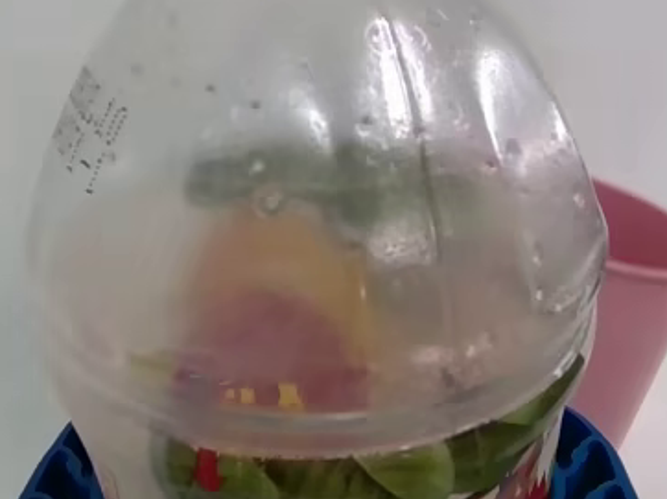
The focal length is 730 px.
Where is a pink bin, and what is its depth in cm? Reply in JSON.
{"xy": [651, 275], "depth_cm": 37.0}
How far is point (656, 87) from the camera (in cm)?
64.4
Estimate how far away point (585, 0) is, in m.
0.51
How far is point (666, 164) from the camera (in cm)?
72.7
